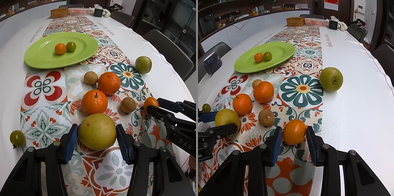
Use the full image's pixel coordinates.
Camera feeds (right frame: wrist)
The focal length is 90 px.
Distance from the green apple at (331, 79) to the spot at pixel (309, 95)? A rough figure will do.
About 5 centimetres, straight-line.
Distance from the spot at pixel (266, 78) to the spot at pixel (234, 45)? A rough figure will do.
About 122 centimetres, straight-line.
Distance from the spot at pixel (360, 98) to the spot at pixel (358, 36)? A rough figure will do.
About 71 centimetres, straight-line.
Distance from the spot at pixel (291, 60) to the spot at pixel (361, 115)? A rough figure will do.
About 24 centimetres, straight-line.
